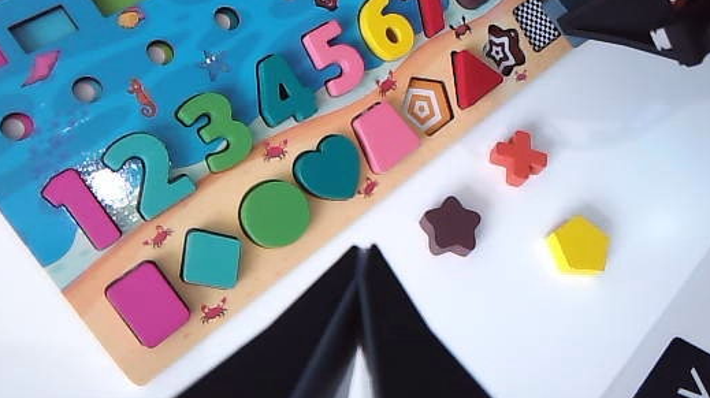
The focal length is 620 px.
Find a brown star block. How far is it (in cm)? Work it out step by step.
Pixel: (448, 224)
Edges: (420, 223), (476, 226)
Size in pixels = √((476 - 420)² + (226 - 223)²) = 56 px
Real size ≈ 3.2 cm
Depth = focal length · real size / size in pixels = 620 · 3.2 / 56 = 35.4 cm
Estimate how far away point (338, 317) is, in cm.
10.8
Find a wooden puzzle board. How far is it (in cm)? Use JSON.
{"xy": [183, 6], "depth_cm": 31.3}
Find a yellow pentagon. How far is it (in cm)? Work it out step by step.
Pixel: (579, 242)
Edges: (564, 225), (597, 273)
Size in pixels = √((597 - 564)² + (273 - 225)²) = 58 px
Real size ≈ 3.4 cm
Depth = focal length · real size / size in pixels = 620 · 3.4 / 58 = 36.3 cm
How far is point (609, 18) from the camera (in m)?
0.297
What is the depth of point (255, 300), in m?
0.309
